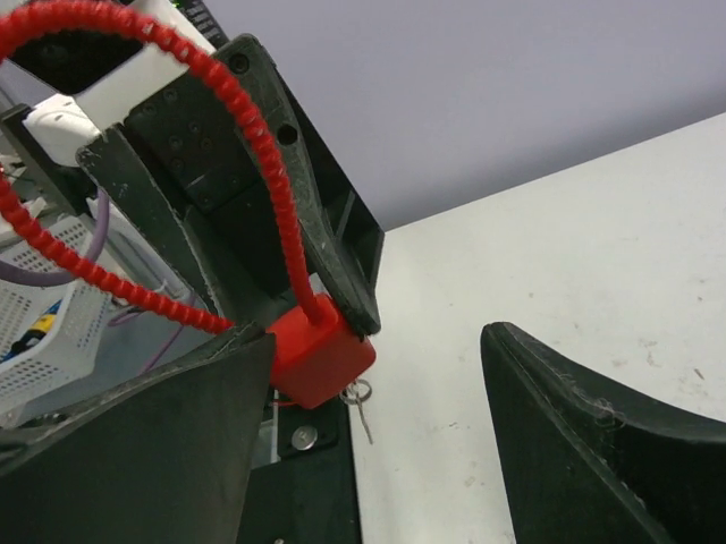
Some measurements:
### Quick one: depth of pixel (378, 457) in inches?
20 in

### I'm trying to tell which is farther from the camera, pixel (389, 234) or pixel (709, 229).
pixel (389, 234)

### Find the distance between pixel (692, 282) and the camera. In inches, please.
21 in

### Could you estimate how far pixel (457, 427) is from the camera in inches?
20 in

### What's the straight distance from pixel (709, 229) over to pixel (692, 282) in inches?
4 in

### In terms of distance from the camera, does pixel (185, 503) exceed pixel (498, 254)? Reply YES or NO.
NO

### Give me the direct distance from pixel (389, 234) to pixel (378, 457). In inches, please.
15 in

